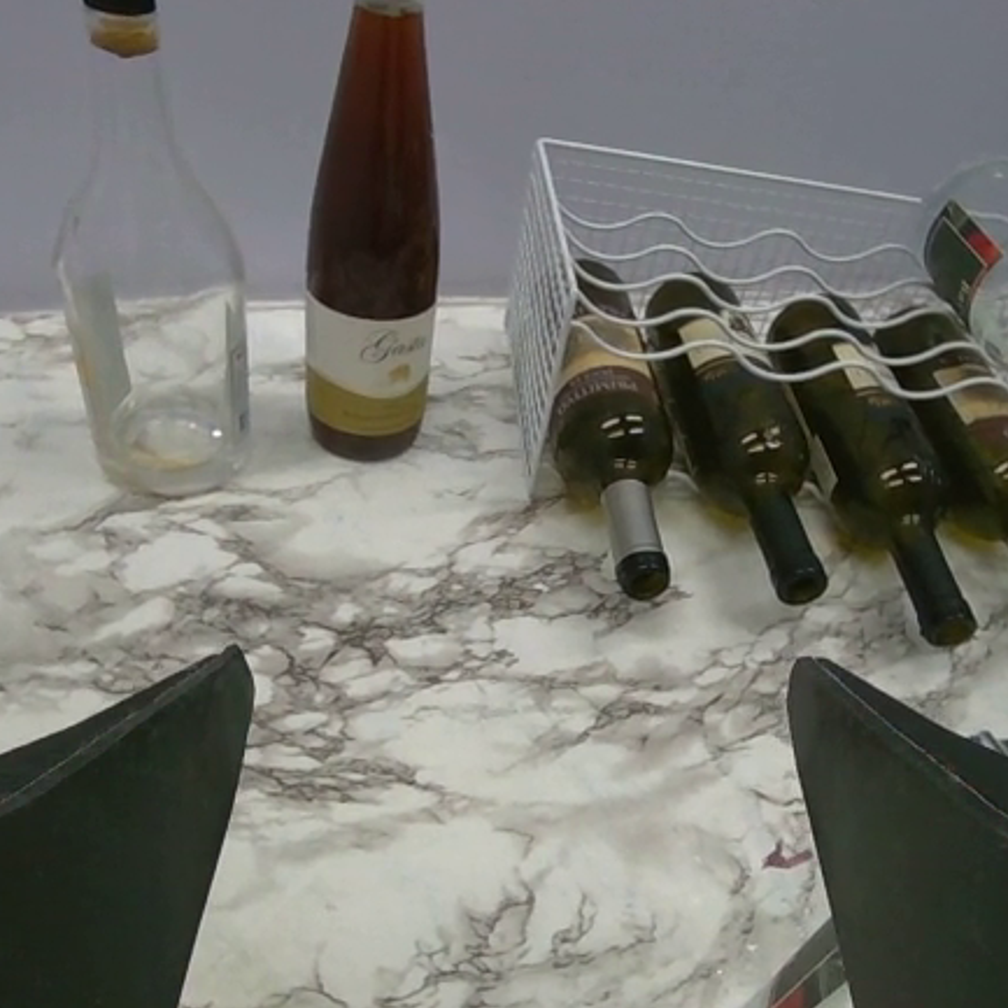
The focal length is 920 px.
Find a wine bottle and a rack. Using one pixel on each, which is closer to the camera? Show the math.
Wine bottle: at (373, 224), depth ≈ 47.4 cm
Rack: at (662, 219), depth ≈ 64.9 cm
Comparison: 47.4 < 64.9
Closer: wine bottle
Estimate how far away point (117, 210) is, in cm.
42.3
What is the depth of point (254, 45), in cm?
57.2
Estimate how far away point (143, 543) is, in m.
0.50
